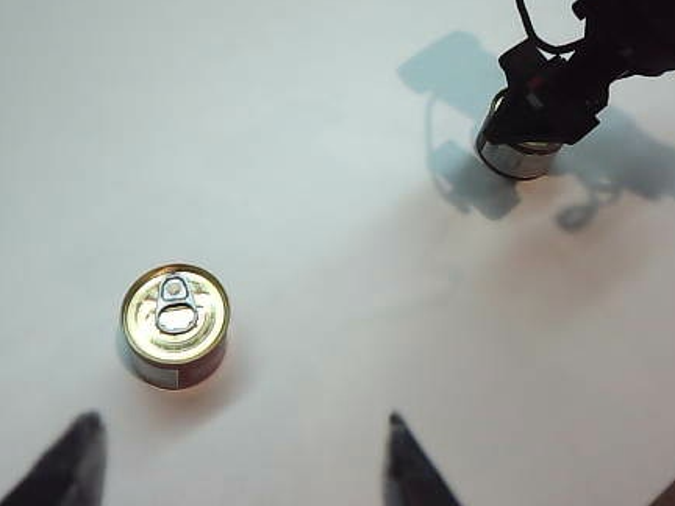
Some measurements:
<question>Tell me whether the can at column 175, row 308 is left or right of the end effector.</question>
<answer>Left.</answer>
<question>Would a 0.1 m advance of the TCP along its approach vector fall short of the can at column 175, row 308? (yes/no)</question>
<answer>Yes.</answer>
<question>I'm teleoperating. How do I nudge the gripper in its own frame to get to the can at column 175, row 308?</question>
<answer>0.061 m left, then 0.161 m down, then 0.211 m forward.</answer>
